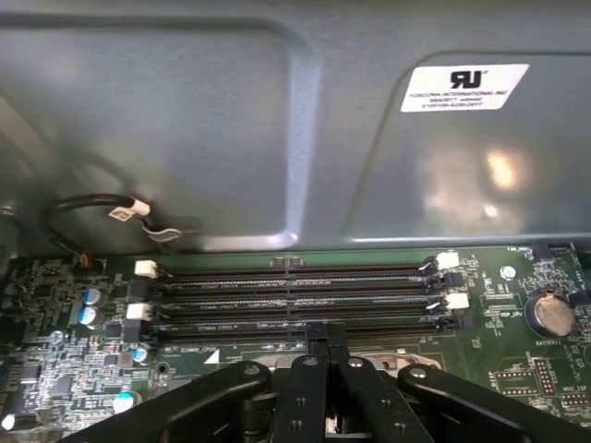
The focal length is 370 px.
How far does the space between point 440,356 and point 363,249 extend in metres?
0.064

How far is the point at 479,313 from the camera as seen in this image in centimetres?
18.5

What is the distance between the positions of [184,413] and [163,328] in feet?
0.309

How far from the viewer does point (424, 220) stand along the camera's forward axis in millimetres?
172

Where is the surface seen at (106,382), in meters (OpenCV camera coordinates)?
(-0.086, 0.071, 0.164)

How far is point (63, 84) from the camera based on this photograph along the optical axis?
0.095 metres

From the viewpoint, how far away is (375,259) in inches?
7.57

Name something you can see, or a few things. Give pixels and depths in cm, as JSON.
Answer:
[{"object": "round coin battery", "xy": [548, 313], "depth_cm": 18.0}, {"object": "green circuit board", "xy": [54, 304], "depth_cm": 17.7}]

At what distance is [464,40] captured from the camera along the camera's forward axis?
0.085m

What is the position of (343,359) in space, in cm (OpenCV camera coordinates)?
(1.5, 4.4, 11.9)

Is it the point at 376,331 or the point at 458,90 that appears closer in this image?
the point at 458,90

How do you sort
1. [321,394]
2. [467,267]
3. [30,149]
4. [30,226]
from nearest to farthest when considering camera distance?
[321,394]
[30,149]
[30,226]
[467,267]

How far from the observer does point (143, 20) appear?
0.079 metres

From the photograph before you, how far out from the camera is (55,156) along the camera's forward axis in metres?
0.120

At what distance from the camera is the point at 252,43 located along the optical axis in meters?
0.086

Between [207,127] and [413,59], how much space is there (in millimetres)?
63

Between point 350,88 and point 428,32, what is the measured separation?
0.022 m

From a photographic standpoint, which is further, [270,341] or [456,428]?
[270,341]
